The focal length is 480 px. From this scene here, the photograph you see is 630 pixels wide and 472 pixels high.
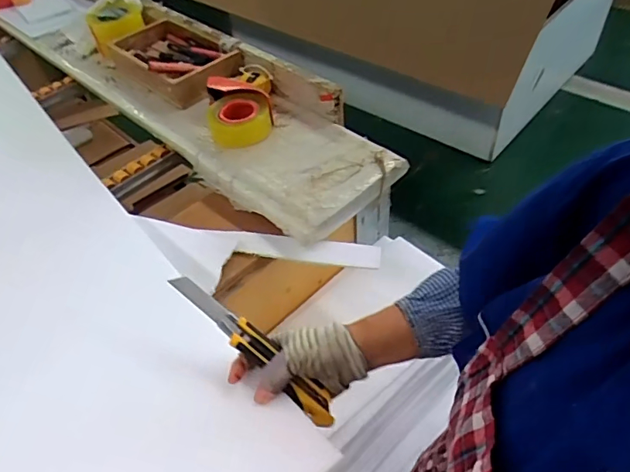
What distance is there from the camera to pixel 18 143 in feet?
2.92

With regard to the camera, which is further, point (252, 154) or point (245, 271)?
point (252, 154)

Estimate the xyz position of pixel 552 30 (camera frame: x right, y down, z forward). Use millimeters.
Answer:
(1186, -1027, 2401)

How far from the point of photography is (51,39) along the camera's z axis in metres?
1.19

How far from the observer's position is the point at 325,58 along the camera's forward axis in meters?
2.40

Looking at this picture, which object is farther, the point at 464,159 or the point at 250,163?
the point at 464,159

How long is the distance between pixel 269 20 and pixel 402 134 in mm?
816

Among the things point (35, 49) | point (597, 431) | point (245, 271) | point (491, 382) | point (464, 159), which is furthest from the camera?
point (464, 159)

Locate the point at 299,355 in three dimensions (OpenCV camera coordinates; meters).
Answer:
(-0.015, 0.114, 0.457)

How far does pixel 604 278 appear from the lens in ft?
0.81

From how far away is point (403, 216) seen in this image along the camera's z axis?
6.872 feet

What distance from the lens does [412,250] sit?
981mm

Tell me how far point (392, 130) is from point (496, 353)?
224.5 cm

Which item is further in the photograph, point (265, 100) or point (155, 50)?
point (155, 50)

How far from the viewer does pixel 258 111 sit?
0.90 meters

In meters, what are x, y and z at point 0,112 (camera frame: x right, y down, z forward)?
(-0.656, -0.257, 1.001)

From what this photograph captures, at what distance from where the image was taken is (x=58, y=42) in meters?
1.18

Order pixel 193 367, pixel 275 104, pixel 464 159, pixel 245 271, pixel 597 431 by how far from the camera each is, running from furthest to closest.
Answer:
pixel 464 159 > pixel 275 104 > pixel 245 271 > pixel 193 367 > pixel 597 431

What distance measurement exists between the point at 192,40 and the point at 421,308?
888mm

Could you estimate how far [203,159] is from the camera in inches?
33.95

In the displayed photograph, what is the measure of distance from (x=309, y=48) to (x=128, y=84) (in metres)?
1.55

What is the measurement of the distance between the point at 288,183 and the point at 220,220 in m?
0.13

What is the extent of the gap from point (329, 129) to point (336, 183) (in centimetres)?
14.6
